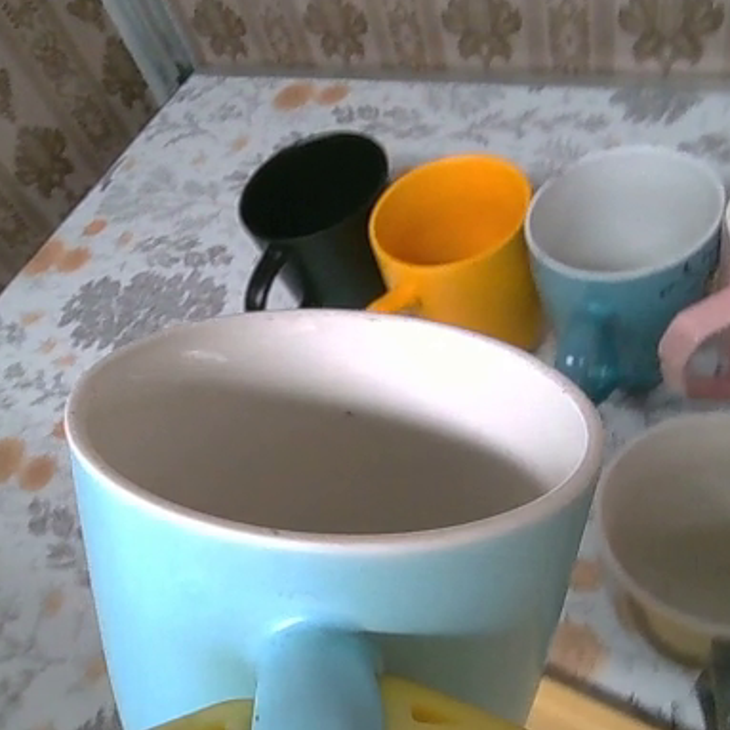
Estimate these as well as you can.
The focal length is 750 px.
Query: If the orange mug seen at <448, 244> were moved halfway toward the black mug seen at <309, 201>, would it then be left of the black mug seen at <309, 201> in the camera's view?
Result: No
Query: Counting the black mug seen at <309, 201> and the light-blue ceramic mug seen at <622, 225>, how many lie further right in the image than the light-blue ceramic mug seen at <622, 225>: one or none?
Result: None
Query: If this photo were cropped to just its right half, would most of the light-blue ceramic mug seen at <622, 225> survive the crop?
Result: Yes
